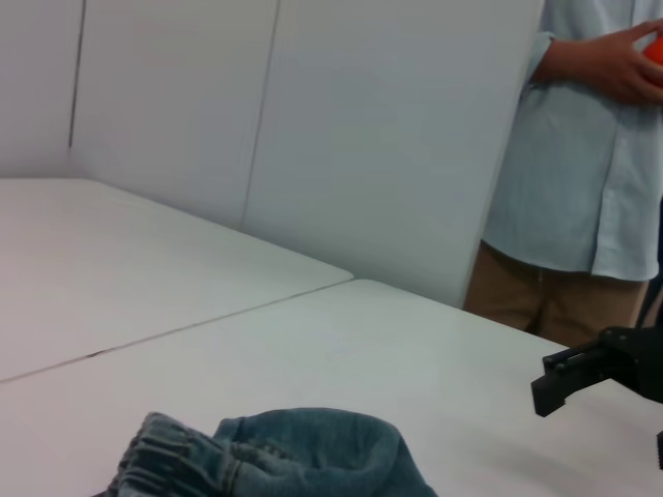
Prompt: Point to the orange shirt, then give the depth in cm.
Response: I can't see the orange shirt here.

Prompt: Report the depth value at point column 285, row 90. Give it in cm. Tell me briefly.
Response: Depth: 97.0 cm.

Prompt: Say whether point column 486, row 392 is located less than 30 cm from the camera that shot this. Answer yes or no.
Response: No.

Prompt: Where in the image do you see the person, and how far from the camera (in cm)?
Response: column 586, row 176, 92.5 cm

